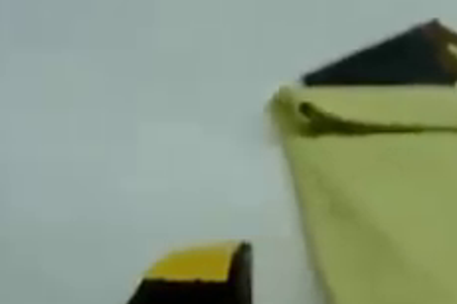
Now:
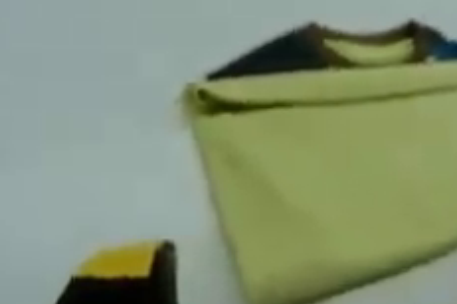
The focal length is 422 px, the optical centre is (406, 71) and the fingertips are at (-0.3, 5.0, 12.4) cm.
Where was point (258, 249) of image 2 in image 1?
out of view
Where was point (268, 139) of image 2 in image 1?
[376, 172]
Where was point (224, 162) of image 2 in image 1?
[327, 207]
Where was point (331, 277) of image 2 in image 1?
out of view
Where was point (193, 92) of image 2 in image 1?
[292, 103]
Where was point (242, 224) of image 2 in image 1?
[344, 281]
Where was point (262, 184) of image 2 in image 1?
[373, 240]
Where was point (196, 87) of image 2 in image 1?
[295, 96]
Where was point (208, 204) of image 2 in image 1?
[301, 242]
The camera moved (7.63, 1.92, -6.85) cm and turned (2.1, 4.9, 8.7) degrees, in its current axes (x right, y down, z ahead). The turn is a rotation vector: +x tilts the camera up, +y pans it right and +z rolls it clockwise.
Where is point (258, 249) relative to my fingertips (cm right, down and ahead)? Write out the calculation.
Same point in image 1: out of view, so can't triangulate
Depth ≈ 22.3 cm
Right of the camera ≈ -8.8 cm
Down from the camera ≈ 10.6 cm
From the fingertips = (right, down, depth) − fingertips = (-8.8, 10.6, 22.3) − (-0.3, 5.0, 12.4) = (-8.5, 5.6, 9.9) cm
Between the fingers? no
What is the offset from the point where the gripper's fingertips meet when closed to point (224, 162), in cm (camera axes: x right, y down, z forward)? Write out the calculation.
Same point in image 1: (327, 207)
Lens distortion: too large to triangulate
Depth ≈ 26.2 cm
Right of the camera ≈ -12.3 cm
Down from the camera ≈ 6.2 cm
From the fingertips = (right, down, depth) − fingertips = (-12.3, 6.2, 26.2) − (-0.3, 5.0, 12.4) = (-12.0, 1.2, 13.8) cm
Between the fingers? no
